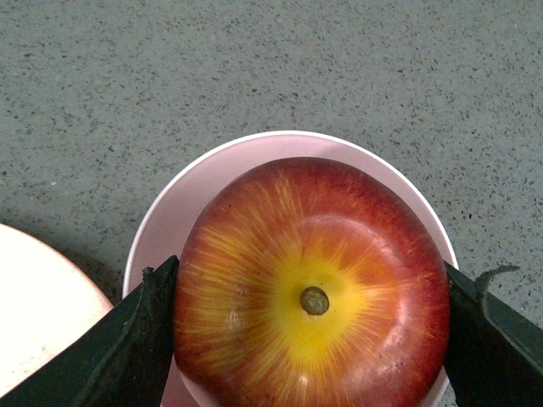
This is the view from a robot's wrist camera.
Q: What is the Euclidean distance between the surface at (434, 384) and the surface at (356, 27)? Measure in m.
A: About 0.212 m, straight-line.
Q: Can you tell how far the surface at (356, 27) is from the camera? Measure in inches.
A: Depth: 8.6 in.
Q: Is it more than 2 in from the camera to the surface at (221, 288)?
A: yes
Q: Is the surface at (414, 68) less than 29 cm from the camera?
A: yes
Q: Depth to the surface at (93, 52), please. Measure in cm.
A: 19.9 cm from the camera.
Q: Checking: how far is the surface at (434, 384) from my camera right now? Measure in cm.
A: 8.2 cm from the camera.
